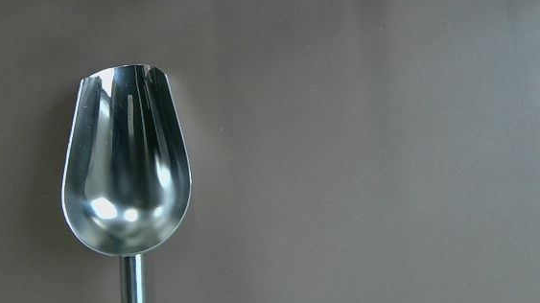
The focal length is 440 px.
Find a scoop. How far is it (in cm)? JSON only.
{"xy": [128, 173], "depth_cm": 34.1}
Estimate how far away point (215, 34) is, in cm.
36.8
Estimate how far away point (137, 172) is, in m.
0.341
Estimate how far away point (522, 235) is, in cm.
35.5
